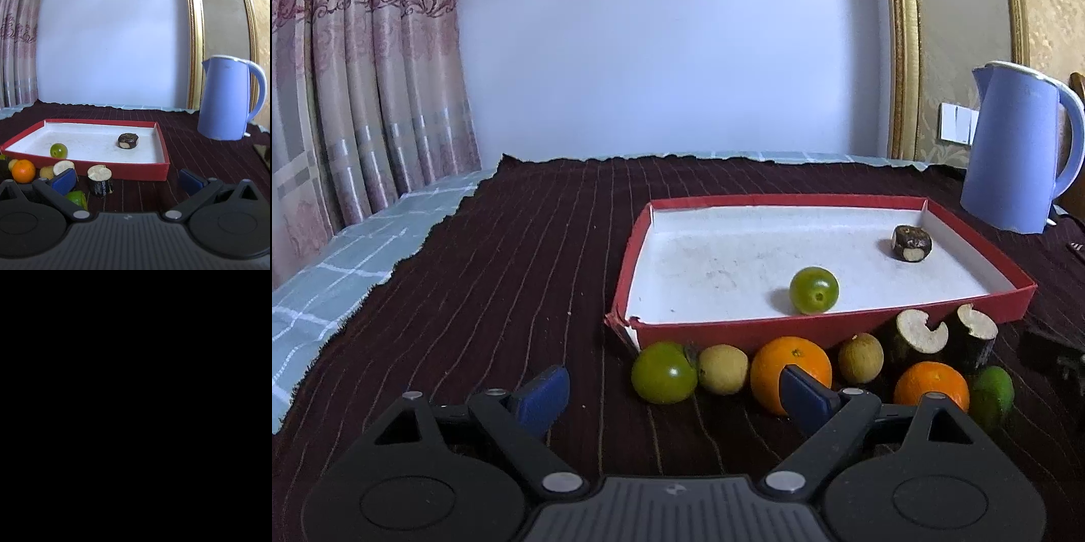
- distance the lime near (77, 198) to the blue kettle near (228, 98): 15.5in
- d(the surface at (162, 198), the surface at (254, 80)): 31.7in
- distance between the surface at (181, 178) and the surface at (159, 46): 35.4in
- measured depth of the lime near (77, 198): 6.1in
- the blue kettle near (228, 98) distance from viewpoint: 13.6in
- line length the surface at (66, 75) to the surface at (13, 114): 23.1in
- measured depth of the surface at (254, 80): 23.9in
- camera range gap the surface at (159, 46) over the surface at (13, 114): 9.9in
